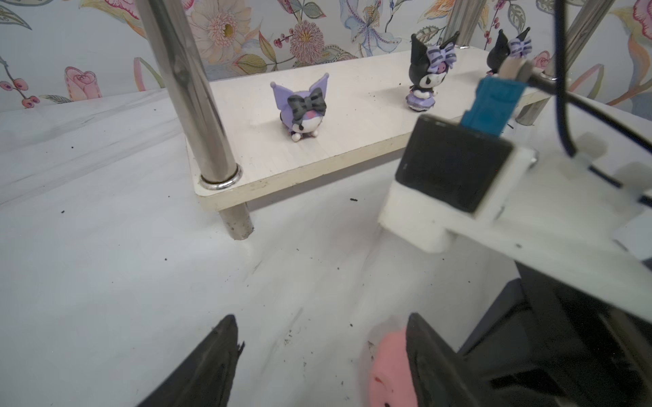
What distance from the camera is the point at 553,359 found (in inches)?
3.02

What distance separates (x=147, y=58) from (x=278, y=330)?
1.751 feet

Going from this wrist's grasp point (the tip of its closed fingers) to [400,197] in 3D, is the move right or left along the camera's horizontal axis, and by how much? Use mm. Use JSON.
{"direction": "right", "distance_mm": 31}

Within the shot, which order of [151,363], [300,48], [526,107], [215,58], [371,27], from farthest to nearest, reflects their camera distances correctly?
[371,27] > [300,48] > [215,58] > [526,107] > [151,363]

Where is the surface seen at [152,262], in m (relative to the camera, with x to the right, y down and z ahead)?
(-0.147, 0.052, 0.198)

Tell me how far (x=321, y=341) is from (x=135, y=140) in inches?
13.66

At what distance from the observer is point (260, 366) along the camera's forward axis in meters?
0.15

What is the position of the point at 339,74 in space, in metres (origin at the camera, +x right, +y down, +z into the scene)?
(0.023, -0.159, 0.317)

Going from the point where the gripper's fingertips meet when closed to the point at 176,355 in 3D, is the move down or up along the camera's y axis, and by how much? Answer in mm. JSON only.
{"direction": "down", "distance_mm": 48}

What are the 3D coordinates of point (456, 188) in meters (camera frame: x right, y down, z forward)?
(0.046, -0.003, 0.079)

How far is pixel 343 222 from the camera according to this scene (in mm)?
230

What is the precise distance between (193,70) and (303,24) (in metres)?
0.52

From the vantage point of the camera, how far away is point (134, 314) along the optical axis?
0.555ft

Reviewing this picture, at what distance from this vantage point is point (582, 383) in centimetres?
7.3

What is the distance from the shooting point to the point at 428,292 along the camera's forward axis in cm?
18.5

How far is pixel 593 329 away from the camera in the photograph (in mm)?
82

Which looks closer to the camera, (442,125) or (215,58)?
(442,125)

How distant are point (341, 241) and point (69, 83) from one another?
56.2 centimetres

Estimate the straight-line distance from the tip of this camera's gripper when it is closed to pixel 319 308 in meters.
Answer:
0.09

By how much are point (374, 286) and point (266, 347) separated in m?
0.09

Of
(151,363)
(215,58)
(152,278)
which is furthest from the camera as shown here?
(215,58)

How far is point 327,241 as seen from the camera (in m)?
0.21

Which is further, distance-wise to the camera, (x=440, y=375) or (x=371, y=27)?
(x=371, y=27)

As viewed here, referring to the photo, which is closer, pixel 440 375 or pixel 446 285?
pixel 440 375

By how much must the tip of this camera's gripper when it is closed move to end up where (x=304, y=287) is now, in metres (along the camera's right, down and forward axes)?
(-0.014, 0.017, 0.092)

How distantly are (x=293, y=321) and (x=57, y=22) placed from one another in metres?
0.57

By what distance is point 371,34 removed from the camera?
620 mm
